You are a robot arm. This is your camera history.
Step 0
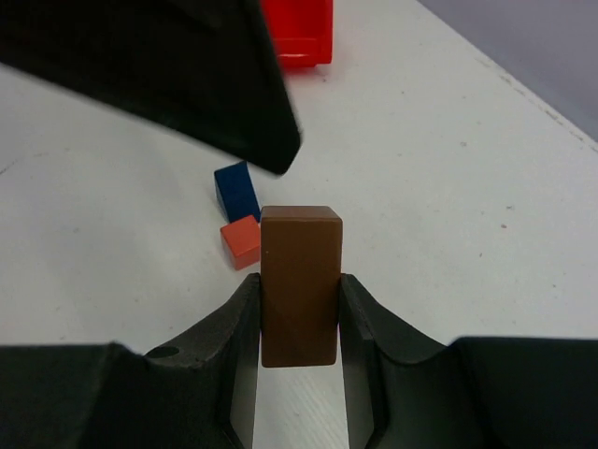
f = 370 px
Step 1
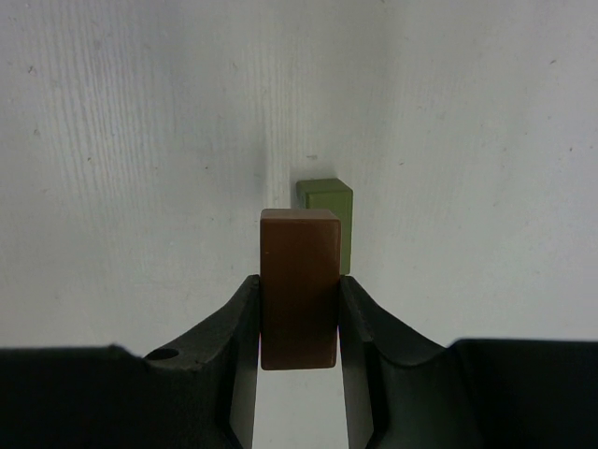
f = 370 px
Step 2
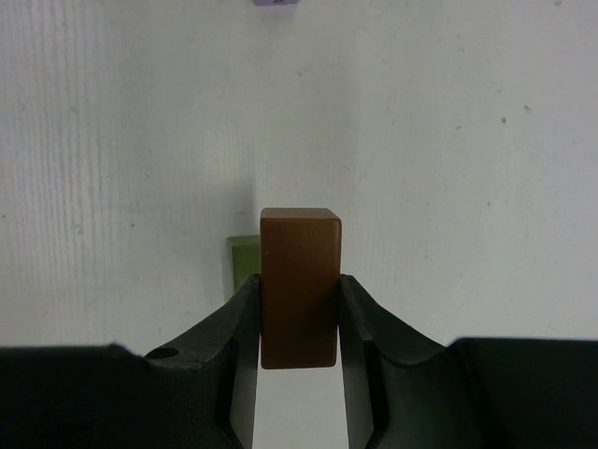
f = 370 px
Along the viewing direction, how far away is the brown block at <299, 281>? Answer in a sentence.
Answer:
It's about 5.5 inches away.
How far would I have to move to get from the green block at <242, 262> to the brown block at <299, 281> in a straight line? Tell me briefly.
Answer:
roughly 4.2 inches
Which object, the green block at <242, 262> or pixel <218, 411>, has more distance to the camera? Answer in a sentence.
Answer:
That's the green block at <242, 262>.
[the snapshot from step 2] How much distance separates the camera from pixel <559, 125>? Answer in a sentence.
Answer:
The camera is 12.4 inches from pixel <559, 125>.
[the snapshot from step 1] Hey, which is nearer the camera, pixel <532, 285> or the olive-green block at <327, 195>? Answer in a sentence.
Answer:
The olive-green block at <327, 195> sits closer.
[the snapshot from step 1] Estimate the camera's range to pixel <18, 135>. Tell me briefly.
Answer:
7.7 inches or so.
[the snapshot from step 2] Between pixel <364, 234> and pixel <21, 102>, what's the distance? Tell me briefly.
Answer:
About 8.8 inches apart.
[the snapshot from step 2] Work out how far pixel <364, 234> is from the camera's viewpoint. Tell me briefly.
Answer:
About 10.8 inches.
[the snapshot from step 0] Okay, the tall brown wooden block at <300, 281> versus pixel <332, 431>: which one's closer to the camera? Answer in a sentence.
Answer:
The tall brown wooden block at <300, 281> sits closer.
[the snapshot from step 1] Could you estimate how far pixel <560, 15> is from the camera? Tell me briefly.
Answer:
9.3 inches or so.
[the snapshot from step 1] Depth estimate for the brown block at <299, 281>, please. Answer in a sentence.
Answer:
The brown block at <299, 281> sits about 5.5 inches away.
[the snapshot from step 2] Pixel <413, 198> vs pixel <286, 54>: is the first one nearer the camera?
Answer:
no
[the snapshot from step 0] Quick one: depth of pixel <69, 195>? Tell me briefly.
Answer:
About 12.5 inches.
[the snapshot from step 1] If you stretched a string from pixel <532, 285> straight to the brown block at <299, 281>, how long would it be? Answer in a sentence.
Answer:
I'd say 10.9 inches.
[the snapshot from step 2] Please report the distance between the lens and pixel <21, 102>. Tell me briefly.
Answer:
About 7.7 inches.
